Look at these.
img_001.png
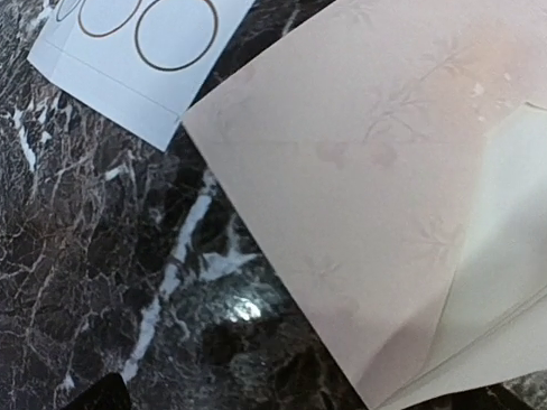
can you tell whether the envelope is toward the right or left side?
right
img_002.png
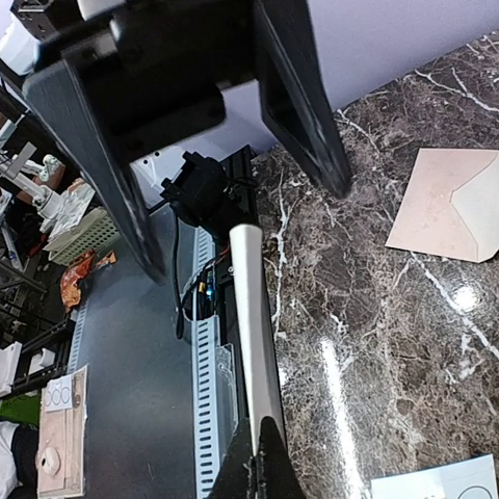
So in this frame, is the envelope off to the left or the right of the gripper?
right
